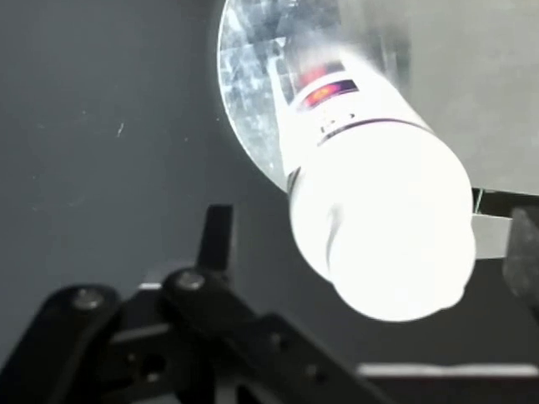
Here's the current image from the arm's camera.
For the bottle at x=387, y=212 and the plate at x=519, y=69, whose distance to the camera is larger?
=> The plate.
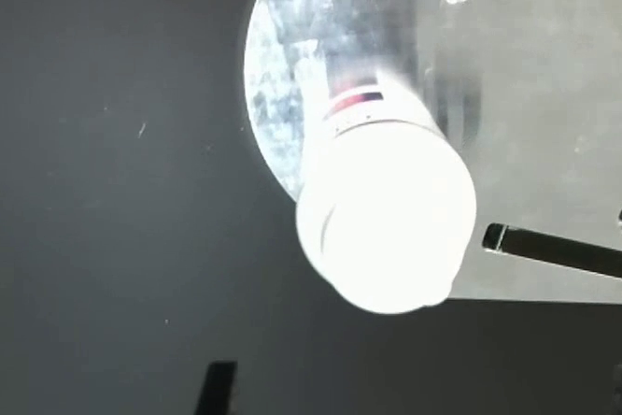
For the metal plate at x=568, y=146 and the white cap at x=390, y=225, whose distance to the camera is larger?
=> The metal plate.
